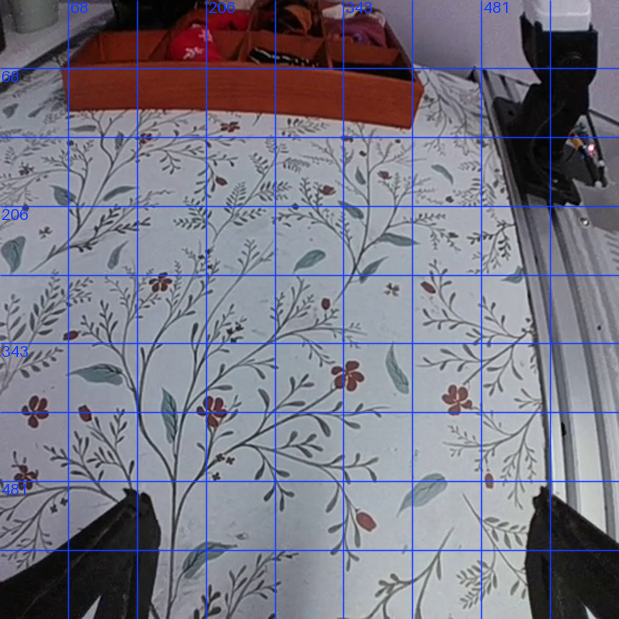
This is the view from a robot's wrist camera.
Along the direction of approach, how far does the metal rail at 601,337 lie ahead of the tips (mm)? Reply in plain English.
Projected onto the approach axis, the distance from the fingertips to the metal rail at 601,337 comes to 184 mm.
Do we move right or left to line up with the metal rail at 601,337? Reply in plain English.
Compared with the jaws, the metal rail at 601,337 is off to the right.
